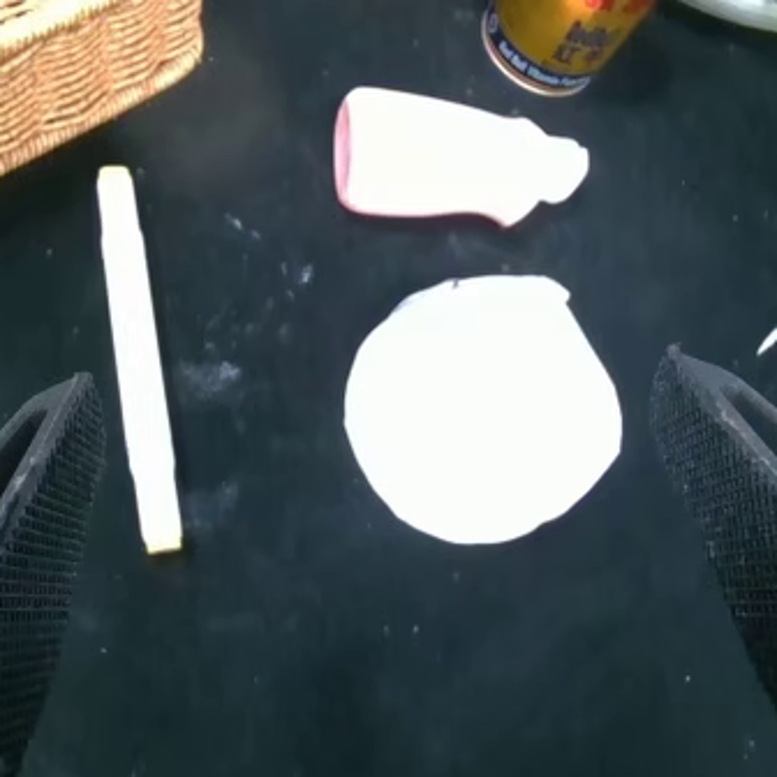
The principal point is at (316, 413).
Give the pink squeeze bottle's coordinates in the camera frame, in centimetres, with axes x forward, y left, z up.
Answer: (31.9, -5.6, 11.0)
